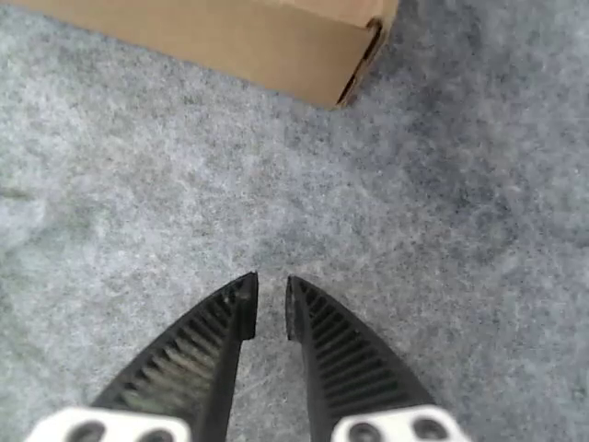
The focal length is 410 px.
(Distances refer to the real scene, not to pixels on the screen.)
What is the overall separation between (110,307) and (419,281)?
11.4 cm

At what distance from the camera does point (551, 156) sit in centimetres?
16.9

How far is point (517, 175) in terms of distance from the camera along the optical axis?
0.17 metres

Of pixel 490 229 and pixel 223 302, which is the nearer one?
pixel 223 302

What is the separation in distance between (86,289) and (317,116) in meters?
0.11

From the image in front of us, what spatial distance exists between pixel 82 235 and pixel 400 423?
13.0 cm

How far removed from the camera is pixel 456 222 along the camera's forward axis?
0.16 metres

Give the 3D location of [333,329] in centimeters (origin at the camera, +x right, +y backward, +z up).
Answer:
(0.8, -10.8, -2.8)

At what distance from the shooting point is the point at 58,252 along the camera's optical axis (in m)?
0.15

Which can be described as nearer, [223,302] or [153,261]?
[223,302]

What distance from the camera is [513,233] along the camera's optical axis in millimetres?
165

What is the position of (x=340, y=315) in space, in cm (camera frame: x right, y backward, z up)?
(1.0, -11.4, -2.6)

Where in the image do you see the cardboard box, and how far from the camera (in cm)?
(231,38), 13.5 cm

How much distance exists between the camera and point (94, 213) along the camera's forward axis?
15.5 cm

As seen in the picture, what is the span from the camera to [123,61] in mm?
160

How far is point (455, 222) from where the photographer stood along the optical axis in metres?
0.16

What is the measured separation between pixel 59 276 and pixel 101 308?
1.9 centimetres
